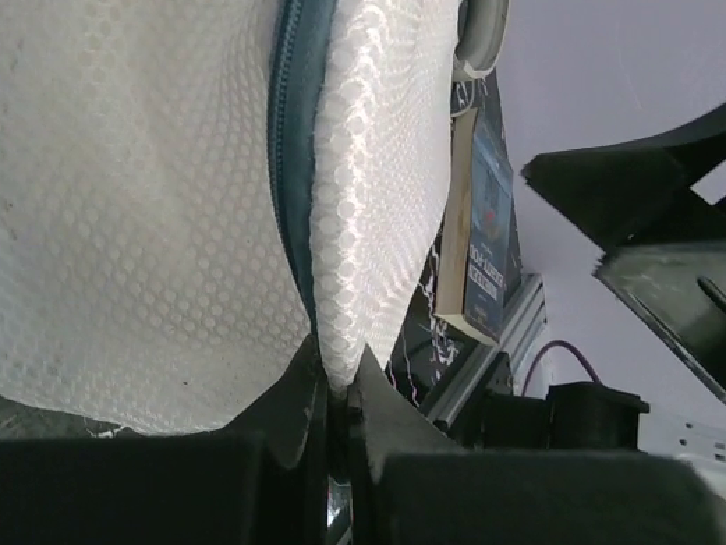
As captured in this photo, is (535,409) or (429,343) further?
(535,409)

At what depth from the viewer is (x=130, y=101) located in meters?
0.152

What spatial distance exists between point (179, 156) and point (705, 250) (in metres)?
0.175

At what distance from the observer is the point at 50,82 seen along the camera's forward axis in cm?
14.9

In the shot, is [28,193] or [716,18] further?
[716,18]

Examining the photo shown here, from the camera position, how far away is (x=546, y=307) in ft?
2.703

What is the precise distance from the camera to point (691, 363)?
207 millimetres

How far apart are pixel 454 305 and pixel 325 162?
41.8 cm

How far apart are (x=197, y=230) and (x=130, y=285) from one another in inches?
1.01

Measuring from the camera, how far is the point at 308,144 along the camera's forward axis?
9.6cm

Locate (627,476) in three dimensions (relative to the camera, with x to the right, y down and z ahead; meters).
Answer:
(0.016, 0.012, 0.033)

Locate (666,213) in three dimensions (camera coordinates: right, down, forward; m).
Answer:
(0.151, -0.029, 0.272)

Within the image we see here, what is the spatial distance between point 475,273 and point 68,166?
429mm

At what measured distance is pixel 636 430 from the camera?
18.61 inches

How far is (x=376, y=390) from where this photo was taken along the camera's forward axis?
101 millimetres

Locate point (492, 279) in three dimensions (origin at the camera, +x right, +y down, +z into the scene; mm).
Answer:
(137, 7, 579)

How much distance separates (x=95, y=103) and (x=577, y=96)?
673mm

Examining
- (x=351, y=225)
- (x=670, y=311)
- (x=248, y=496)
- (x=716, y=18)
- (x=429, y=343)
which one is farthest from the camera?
(x=716, y=18)

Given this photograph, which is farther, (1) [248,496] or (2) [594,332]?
(2) [594,332]

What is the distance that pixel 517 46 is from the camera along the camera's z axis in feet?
2.320

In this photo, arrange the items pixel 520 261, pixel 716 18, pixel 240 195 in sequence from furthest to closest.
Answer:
pixel 520 261
pixel 716 18
pixel 240 195

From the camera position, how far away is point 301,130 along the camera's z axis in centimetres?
9.7
